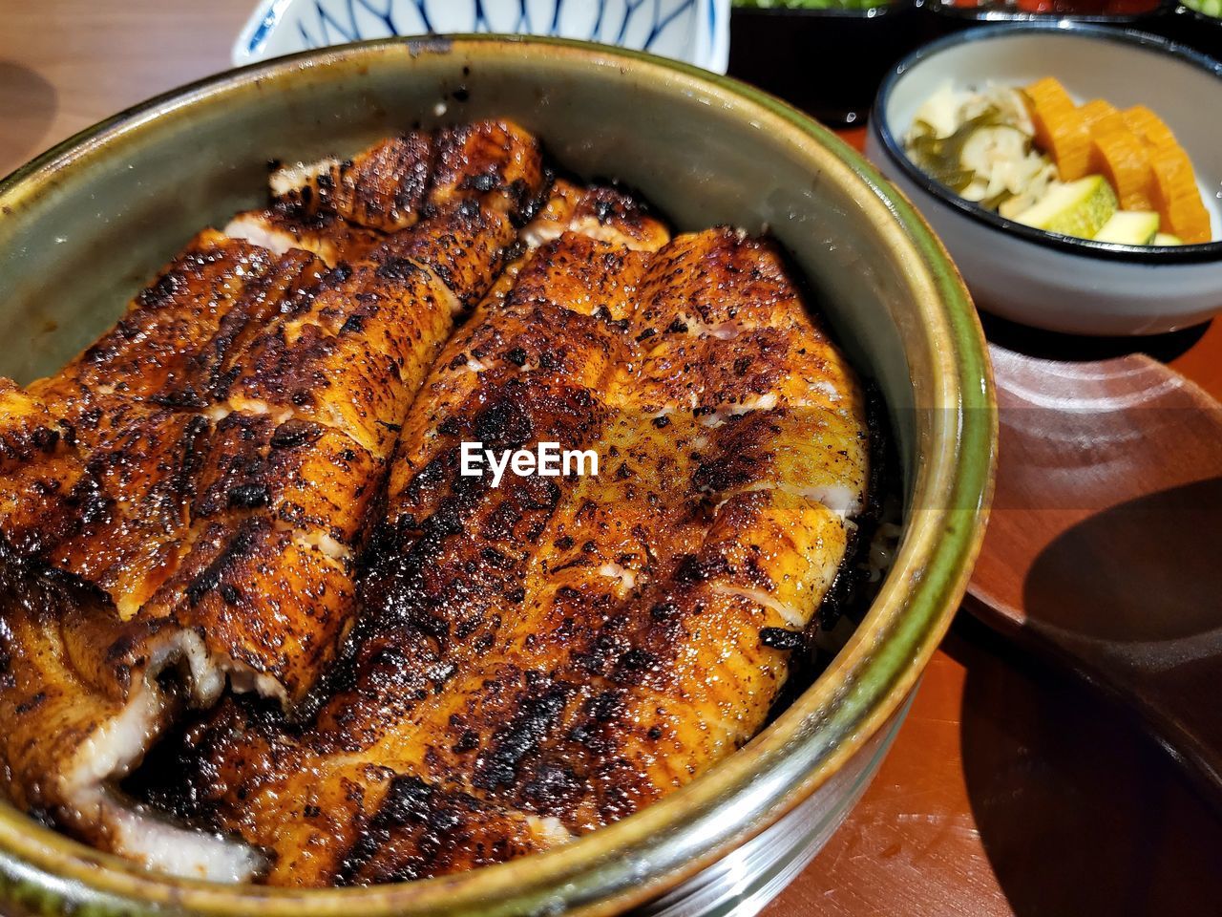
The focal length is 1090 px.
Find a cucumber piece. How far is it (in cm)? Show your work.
Location: (1073, 208)
Opposite edges: (1018, 222), (1115, 197)
Apparent size = √((1115 - 1018)² + (222 - 197)²) = 100 px
Physical size ≈ 2.6 cm
Distance from the camera = focal length · physical size / apparent size = 1090 · 2.6 / 100 = 28.3 cm
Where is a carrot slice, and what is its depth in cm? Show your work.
Location: (1060, 127)
Opposite edges: (1040, 79), (1081, 178)
Apparent size = √((1081 - 1040)² + (178 - 79)²) = 107 px
Physical size ≈ 2.9 cm
Distance from the camera = focal length · physical size / apparent size = 1090 · 2.9 / 107 = 29.5 cm
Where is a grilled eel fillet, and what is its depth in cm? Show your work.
Location: (567, 571)
Opposite edges: (313, 885), (792, 283)
Apparent size = √((792 - 313)² + (885 - 283)²) = 769 px
Physical size ≈ 13.5 cm
Distance from the camera = focal length · physical size / apparent size = 1090 · 13.5 / 769 = 19.1 cm
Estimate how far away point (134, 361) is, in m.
0.227
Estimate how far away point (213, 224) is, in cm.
25.3
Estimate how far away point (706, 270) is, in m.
0.230
